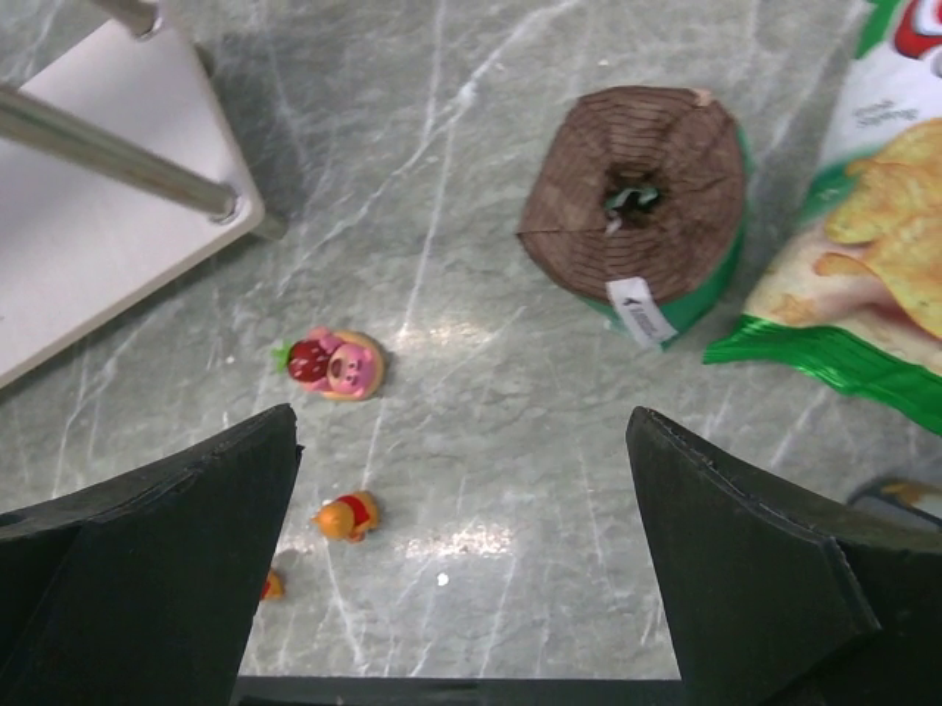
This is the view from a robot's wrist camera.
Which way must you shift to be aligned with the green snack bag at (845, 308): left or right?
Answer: right
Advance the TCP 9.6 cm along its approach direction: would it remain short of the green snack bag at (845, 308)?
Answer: yes
